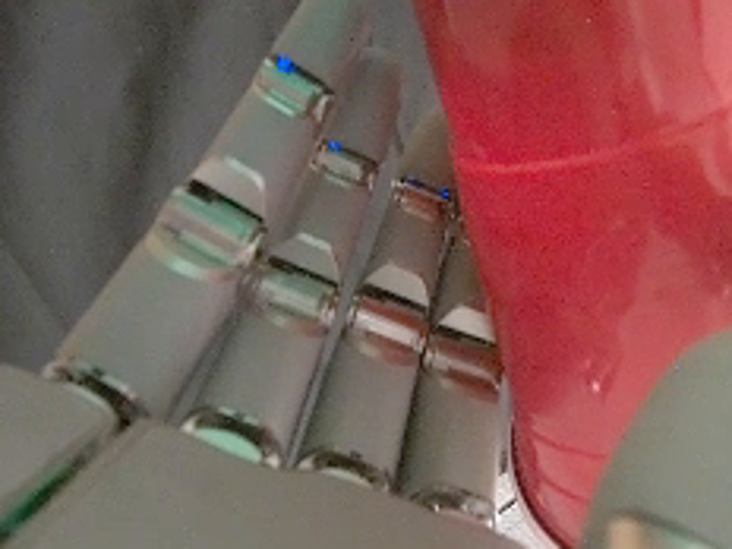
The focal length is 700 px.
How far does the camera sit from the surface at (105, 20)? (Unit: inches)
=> 24.9
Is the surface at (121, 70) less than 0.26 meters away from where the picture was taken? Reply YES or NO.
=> NO.
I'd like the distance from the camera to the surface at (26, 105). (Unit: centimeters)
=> 62.2
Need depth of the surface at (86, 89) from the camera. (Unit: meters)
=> 0.640
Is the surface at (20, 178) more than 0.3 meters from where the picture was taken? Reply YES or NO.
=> YES.
